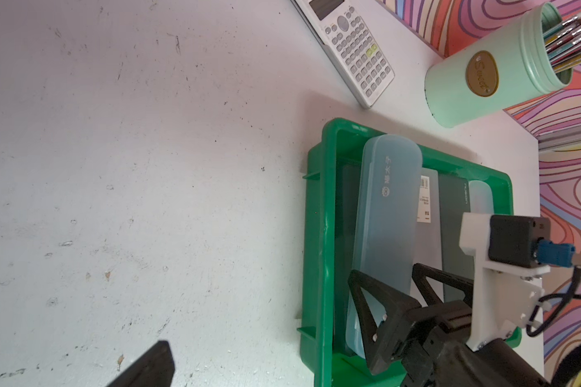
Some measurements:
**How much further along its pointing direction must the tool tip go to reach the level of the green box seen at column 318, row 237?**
0.15 m.

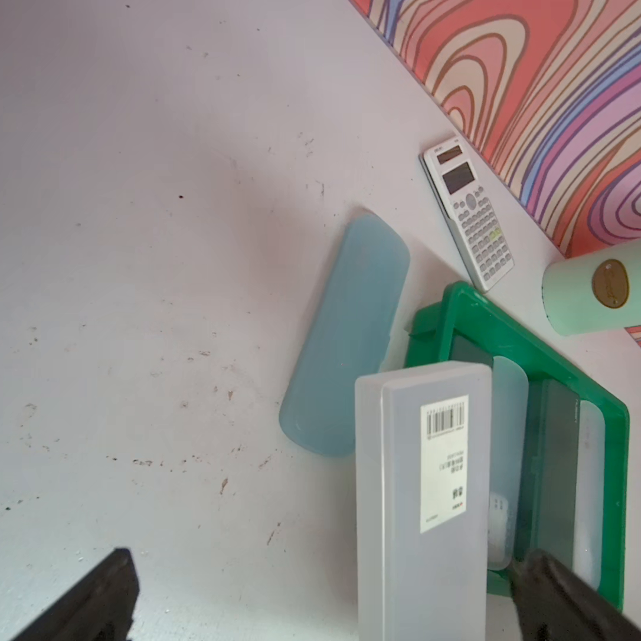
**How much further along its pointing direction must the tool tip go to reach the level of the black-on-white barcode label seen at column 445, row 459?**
0.10 m.

